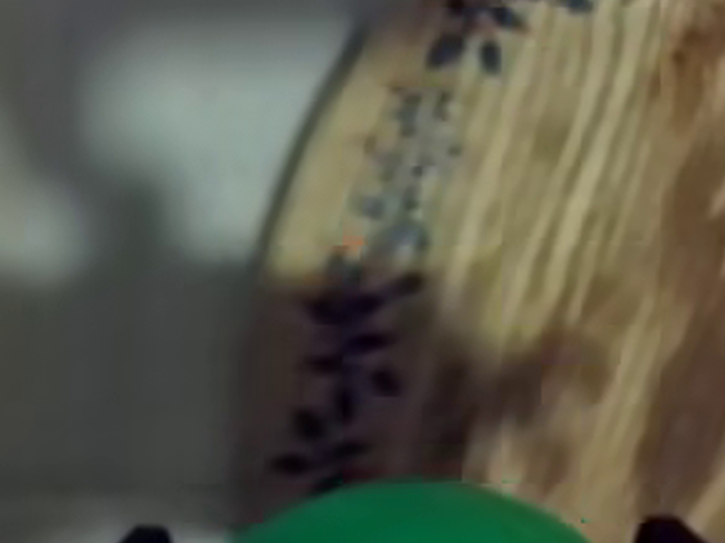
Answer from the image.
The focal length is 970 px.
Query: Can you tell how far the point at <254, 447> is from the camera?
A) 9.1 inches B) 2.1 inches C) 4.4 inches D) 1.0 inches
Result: A) 9.1 inches
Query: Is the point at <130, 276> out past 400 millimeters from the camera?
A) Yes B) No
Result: B) No
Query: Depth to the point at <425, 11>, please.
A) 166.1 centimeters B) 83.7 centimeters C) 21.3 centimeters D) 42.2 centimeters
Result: C) 21.3 centimeters
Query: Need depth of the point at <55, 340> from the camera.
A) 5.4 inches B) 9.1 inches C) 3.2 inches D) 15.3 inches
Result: B) 9.1 inches
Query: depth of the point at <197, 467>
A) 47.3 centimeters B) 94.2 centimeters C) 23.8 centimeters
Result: C) 23.8 centimeters
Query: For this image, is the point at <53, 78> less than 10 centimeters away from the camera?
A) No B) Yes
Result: A) No
